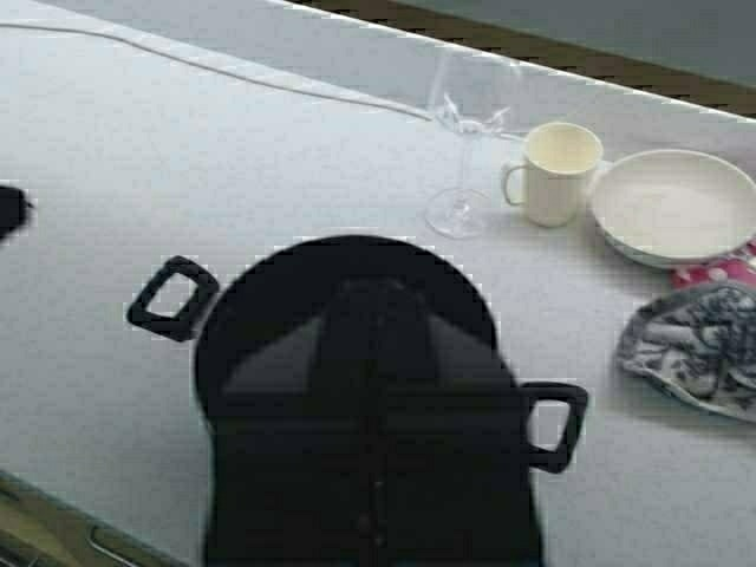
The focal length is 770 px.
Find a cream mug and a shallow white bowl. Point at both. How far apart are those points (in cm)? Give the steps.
Cream mug: at (562, 152), depth ≈ 73.5 cm
Shallow white bowl: at (670, 207), depth ≈ 76.1 cm
Offset in the image plane ≈ 12.3 cm
Depth offset = 76.1 - 73.5 = 2.6 cm
Distance = √(offset in the image plane² + depth offset²) = √(12.3² + 2.6²) = 12.6 cm
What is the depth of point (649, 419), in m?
0.633
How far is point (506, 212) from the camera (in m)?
0.788
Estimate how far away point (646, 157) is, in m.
0.784
